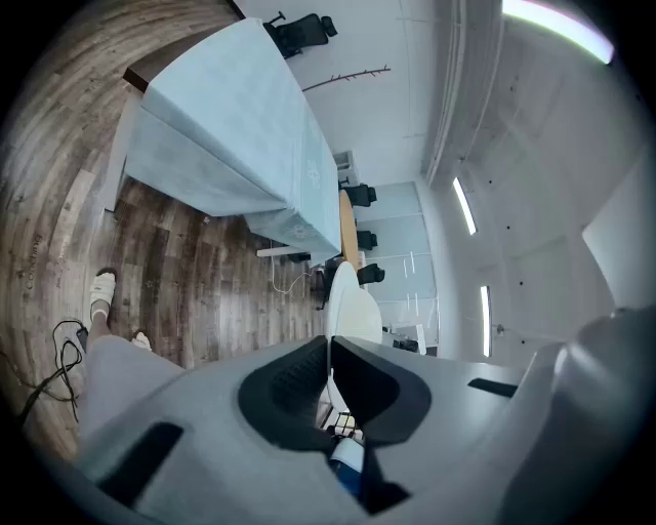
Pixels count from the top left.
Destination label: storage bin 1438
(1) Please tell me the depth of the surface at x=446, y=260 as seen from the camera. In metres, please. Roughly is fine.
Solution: 3.3 metres.
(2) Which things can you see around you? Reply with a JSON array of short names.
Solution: ["table covered with a pale cloth", "office chairs", "round white tabletop", "black cables", "person's legs and feet", "ceiling lights", "wood-look floor", "black gripper fingers"]
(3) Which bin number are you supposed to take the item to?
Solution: Bin 1438
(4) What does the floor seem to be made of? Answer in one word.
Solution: Wood
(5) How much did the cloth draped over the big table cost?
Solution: I can't tell the cloth's price from a photo.
